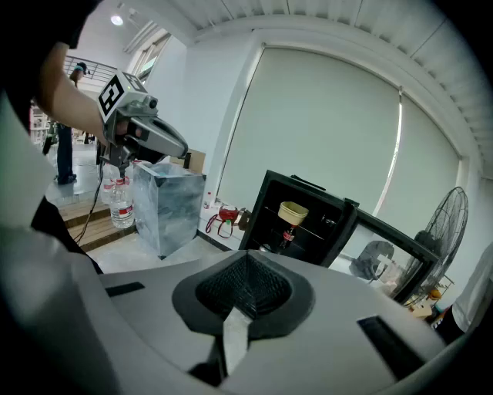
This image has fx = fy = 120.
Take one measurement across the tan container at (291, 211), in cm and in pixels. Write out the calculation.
Actual span ≈ 12.1 cm
Edges: (279, 206), (304, 219)
Span in the image = √((304 − 279)² + (219 − 206)²) = 28 px
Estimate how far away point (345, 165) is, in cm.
94.0
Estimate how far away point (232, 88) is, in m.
0.93
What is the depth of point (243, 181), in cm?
131.0
